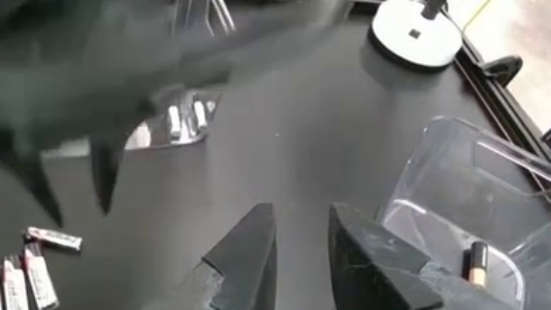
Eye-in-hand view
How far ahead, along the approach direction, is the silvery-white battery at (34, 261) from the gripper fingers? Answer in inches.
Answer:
7.3 in from the fingertips.
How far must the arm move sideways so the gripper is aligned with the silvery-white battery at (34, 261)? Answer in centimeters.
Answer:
It comes to 17.1 cm to the left.
